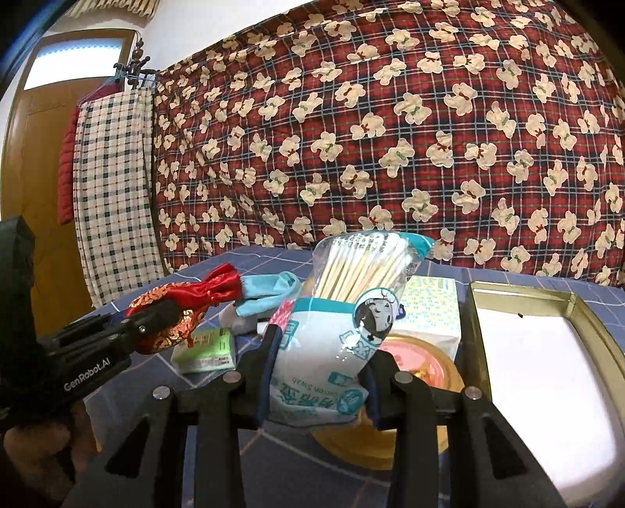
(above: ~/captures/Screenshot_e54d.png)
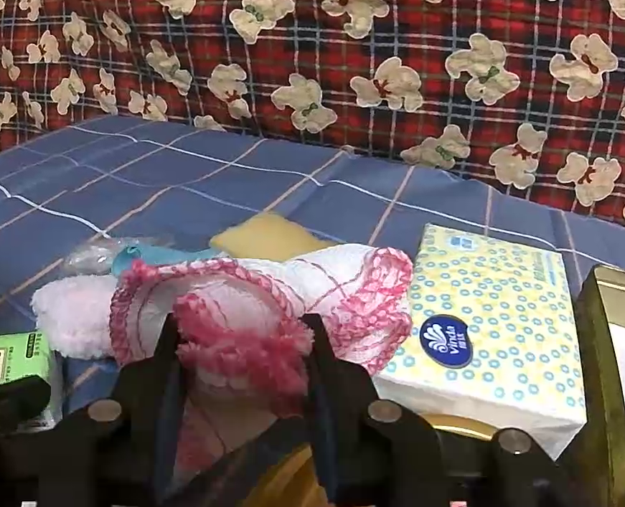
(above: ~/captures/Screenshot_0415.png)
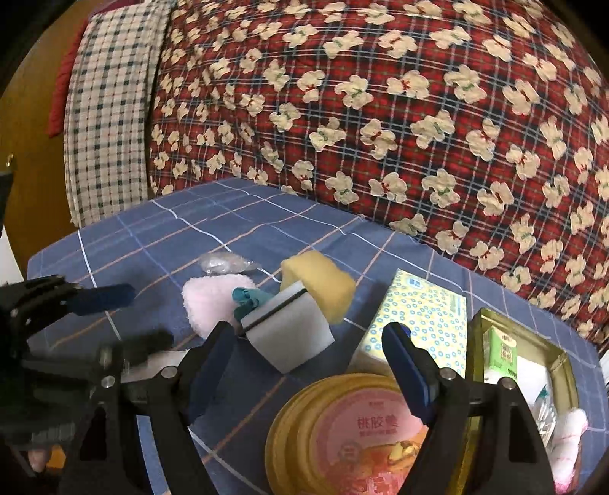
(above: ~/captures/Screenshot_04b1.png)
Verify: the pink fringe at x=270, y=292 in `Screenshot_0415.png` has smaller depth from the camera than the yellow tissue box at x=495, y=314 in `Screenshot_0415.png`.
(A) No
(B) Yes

B

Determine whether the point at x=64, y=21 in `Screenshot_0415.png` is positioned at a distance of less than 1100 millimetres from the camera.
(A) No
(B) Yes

B

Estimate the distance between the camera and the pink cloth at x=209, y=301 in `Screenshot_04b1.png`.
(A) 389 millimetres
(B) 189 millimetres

B

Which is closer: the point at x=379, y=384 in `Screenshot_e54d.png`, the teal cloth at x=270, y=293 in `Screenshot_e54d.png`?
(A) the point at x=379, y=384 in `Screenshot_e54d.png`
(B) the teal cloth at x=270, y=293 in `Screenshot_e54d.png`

A

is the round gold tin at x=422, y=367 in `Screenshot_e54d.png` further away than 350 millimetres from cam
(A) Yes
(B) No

B

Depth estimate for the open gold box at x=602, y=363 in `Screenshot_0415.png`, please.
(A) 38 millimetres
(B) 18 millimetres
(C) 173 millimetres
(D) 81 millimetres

C

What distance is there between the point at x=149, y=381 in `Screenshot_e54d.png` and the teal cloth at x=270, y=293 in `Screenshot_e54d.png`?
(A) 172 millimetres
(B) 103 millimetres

A

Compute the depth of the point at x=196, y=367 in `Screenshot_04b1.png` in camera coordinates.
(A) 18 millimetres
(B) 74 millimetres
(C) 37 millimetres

B

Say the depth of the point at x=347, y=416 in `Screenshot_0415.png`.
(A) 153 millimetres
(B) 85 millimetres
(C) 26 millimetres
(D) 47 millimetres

B

